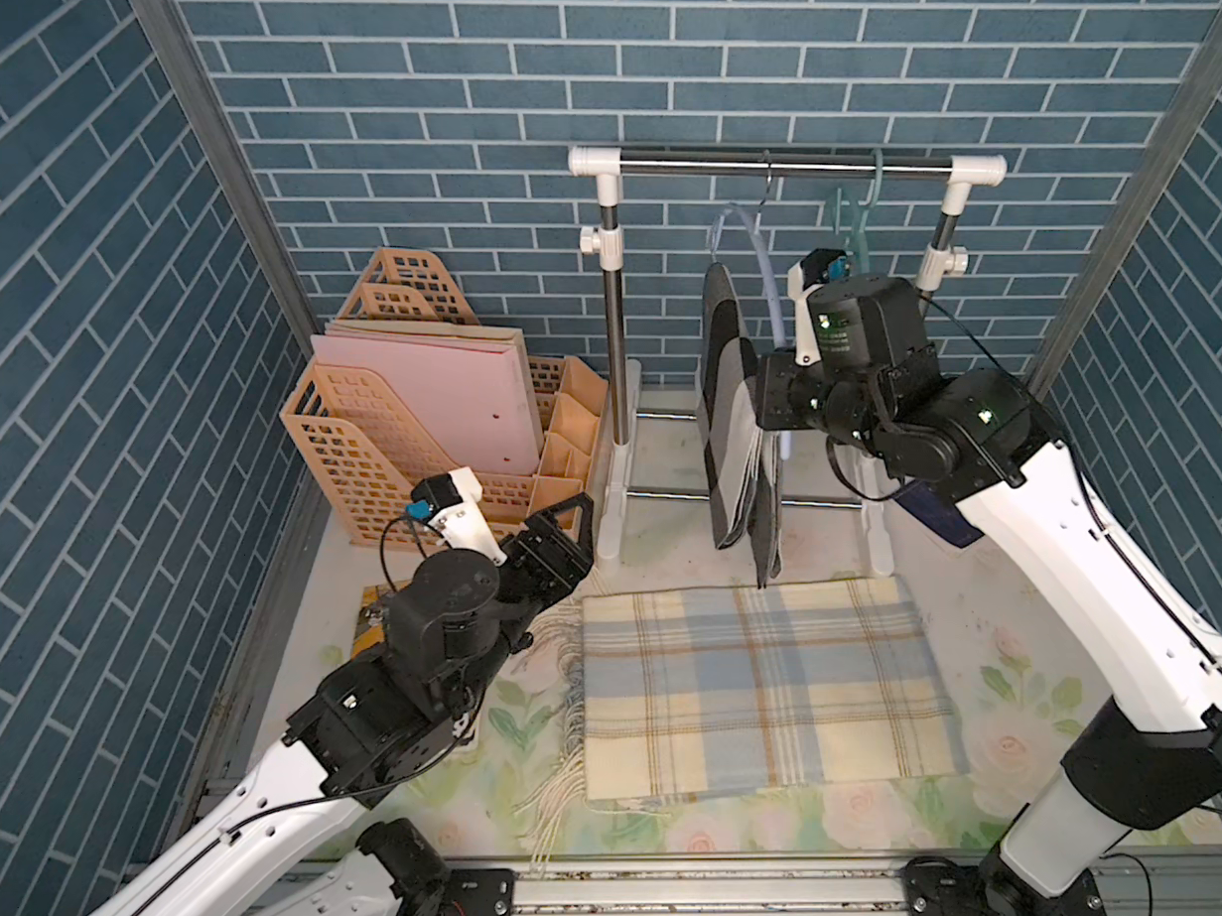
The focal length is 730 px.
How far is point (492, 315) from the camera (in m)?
1.134
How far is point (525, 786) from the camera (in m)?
0.833
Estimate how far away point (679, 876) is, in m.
0.787
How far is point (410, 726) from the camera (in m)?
0.486
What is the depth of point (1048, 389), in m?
1.248
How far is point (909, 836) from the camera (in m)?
0.804
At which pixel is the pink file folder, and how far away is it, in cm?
(474, 406), 92.3 cm
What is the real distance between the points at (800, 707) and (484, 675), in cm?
47.3
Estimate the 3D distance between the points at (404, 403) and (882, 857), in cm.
76.8
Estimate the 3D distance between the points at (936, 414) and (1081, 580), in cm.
13.1
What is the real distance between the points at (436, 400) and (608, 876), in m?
0.580
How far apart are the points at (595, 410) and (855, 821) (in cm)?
65.6
